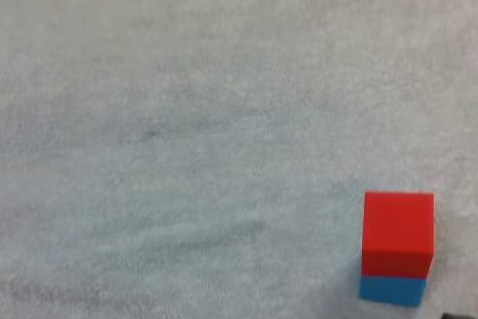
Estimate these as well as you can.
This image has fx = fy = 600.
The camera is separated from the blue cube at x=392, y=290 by 382 mm.
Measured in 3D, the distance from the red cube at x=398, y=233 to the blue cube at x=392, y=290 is 57 mm.
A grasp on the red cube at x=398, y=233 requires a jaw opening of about 38 mm.
